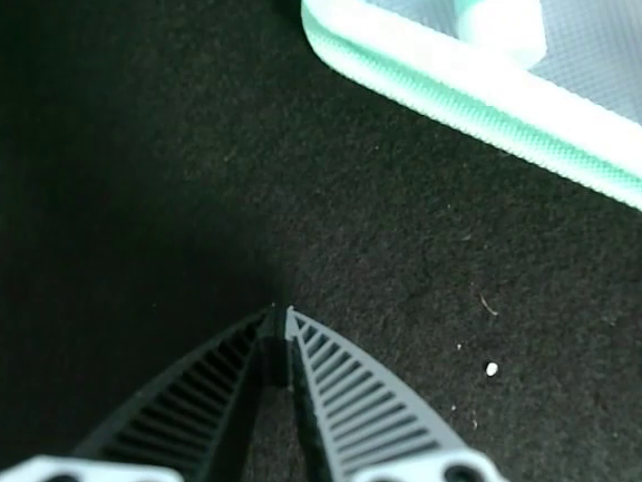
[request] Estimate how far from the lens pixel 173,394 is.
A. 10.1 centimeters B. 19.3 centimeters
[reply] A. 10.1 centimeters
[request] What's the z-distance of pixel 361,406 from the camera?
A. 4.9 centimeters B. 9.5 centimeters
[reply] B. 9.5 centimeters
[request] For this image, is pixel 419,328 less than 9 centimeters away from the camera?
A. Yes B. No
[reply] B. No
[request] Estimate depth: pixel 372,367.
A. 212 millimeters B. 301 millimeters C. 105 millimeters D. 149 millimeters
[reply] C. 105 millimeters
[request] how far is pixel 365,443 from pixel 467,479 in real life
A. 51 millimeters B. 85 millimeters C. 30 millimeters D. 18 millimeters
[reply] D. 18 millimeters
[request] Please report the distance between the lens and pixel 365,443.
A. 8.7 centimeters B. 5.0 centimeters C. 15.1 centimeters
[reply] A. 8.7 centimeters
